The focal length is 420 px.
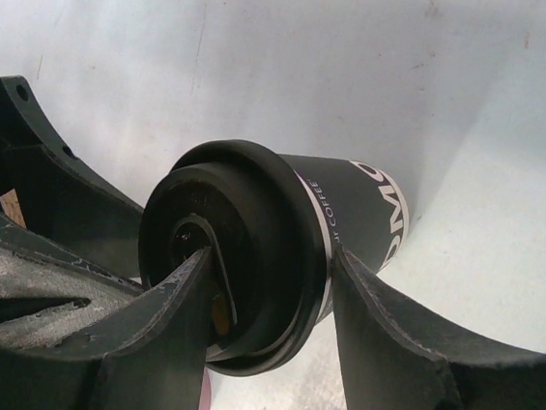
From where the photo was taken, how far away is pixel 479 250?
0.717ft

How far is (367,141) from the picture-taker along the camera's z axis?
249mm

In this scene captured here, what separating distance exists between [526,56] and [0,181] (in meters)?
0.257

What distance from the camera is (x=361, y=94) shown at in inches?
9.88

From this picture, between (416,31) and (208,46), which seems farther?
(208,46)

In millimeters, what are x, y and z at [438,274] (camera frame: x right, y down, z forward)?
(92, 38, 229)

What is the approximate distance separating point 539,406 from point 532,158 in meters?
0.203

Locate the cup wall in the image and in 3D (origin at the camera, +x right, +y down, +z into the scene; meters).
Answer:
(357, 220), at (0.034, 0.006, 0.166)

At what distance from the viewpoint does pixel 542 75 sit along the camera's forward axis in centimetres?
20.4

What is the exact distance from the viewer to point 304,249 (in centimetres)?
13.9

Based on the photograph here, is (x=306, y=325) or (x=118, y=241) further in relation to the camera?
(x=118, y=241)

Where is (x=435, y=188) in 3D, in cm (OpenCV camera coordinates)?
(9.0, -0.9, 23.0)

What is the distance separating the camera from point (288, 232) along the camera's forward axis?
0.139 m

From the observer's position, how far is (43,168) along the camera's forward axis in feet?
0.609

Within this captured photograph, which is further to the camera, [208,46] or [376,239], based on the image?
[208,46]

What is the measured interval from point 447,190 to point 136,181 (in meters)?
0.242

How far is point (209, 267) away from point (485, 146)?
165 millimetres

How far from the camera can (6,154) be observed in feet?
0.605
